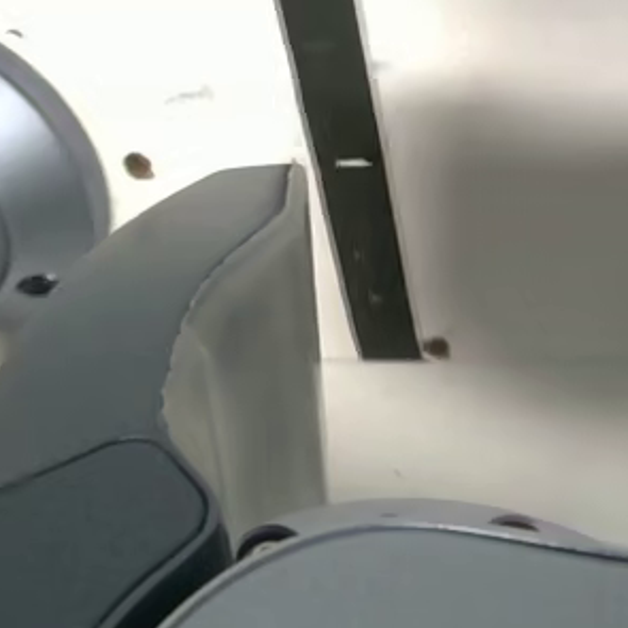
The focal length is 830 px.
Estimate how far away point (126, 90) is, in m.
0.228
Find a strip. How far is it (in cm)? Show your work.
Pixel: (331, 90)
Edges: (299, 107), (372, 92)
Size in pixels = sqrt((372 - 299)^2 + (107 - 92)^2) = 75 px
Real size ≈ 2.0 cm
Depth = focal length * real size / size in pixels = 830 * 2.0 / 75 = 22.1 cm
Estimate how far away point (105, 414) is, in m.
0.077
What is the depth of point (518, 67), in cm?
19.8
